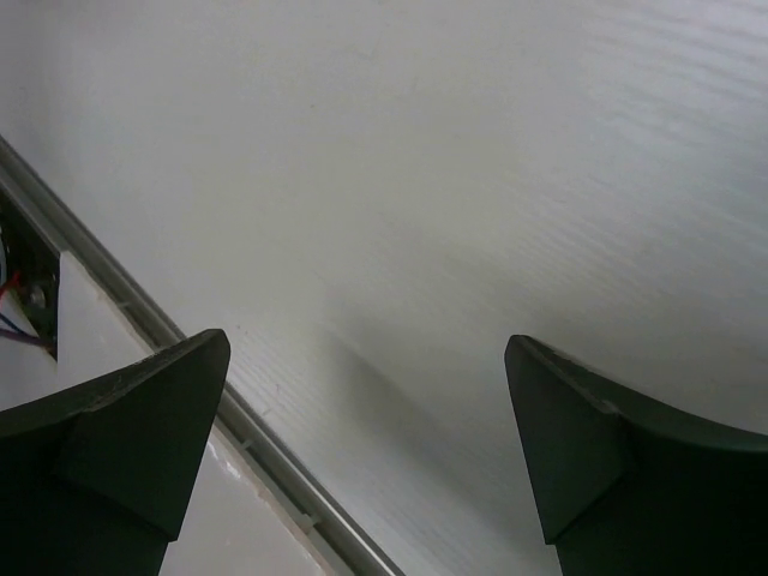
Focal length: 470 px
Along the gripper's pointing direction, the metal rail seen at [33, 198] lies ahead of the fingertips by 9 inches.
